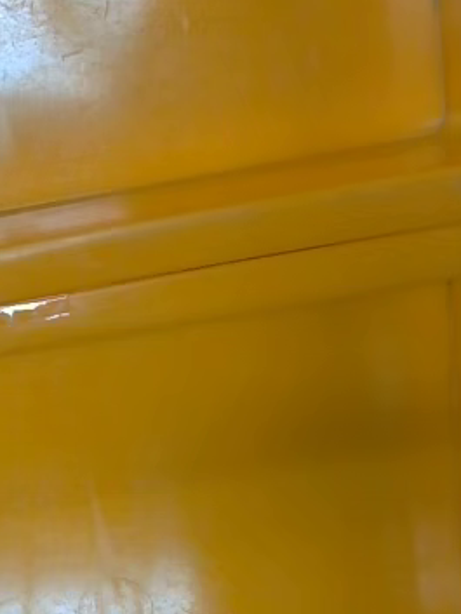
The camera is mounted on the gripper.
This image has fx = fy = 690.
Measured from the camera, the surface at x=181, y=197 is 221mm away.
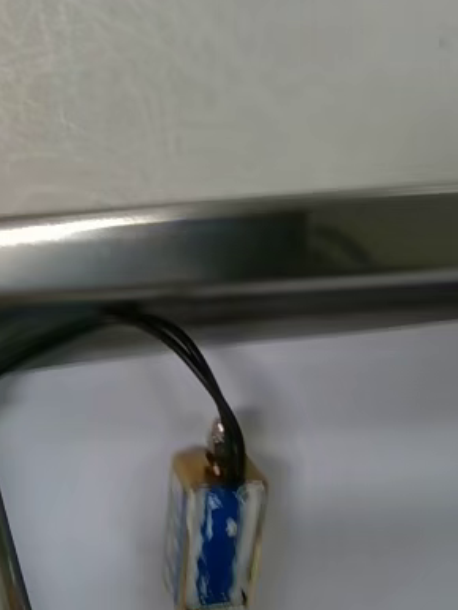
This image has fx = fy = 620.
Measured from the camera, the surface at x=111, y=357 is 122mm away.
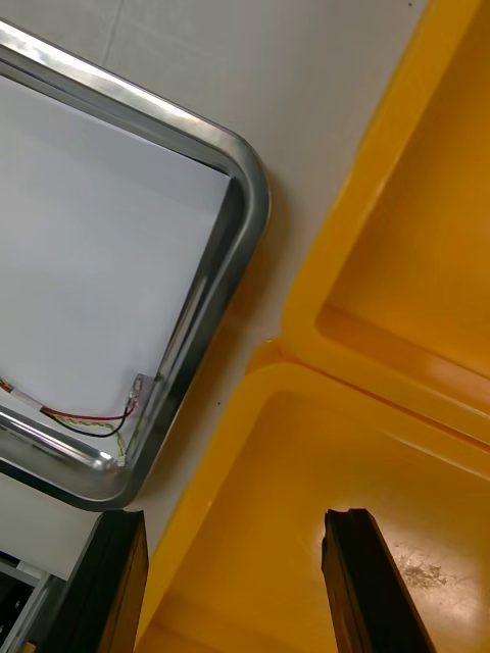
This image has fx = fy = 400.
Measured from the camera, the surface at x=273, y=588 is 313mm away.
